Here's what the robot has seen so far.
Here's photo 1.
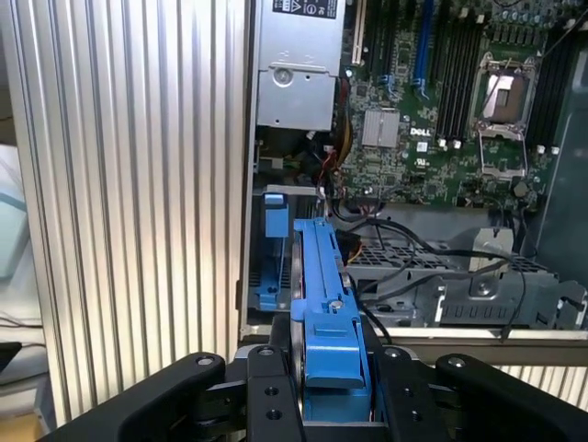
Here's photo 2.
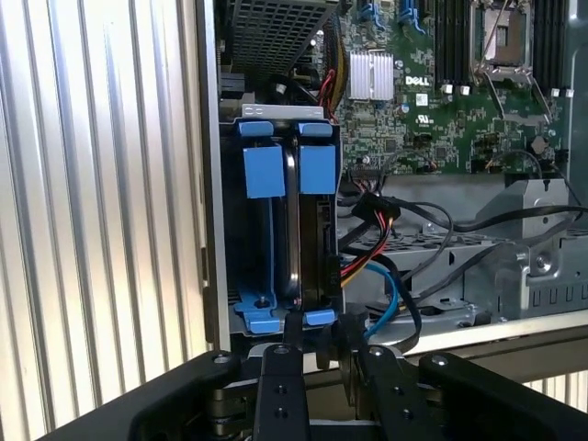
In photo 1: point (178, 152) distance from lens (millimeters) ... 465
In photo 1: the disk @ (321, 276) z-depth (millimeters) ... 166
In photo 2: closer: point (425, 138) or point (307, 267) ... point (307, 267)
